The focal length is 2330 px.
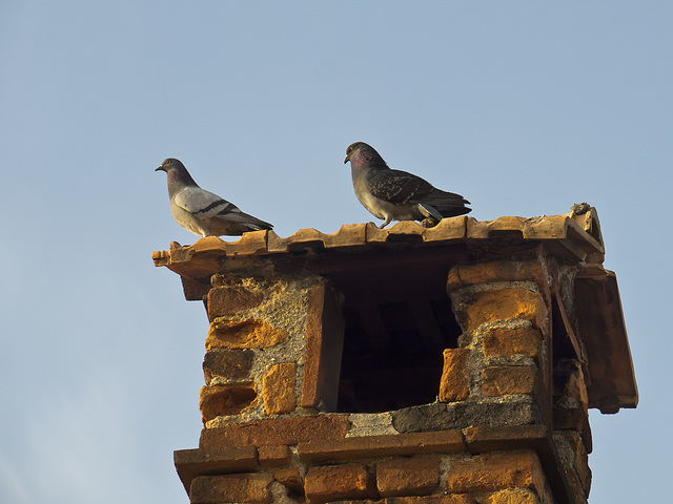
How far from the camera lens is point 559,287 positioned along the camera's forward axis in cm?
1227

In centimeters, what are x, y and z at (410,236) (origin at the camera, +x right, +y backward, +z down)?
(37, -1148, -8)

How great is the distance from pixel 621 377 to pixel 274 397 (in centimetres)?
342

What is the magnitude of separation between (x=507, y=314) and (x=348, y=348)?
3.08 m

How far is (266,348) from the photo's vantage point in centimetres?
1155

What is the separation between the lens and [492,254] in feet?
38.0

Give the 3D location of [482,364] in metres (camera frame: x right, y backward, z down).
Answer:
(0.68, -10.92, 0.53)

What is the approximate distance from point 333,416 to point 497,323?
0.96 m

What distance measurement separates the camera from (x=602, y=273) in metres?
12.9

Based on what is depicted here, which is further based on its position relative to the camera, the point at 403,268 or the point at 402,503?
the point at 403,268

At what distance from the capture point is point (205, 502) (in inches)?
418

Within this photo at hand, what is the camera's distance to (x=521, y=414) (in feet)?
34.0

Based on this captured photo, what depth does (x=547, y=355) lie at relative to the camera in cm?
1131

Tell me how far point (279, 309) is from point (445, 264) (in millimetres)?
871

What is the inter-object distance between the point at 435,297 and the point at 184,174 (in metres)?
4.38

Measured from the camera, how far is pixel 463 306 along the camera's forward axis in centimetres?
1144

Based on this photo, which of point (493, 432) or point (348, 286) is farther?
point (348, 286)

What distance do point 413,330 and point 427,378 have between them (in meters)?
0.84

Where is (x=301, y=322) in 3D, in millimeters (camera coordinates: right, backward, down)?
(-176, -11609, 354)

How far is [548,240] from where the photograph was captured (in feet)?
37.4
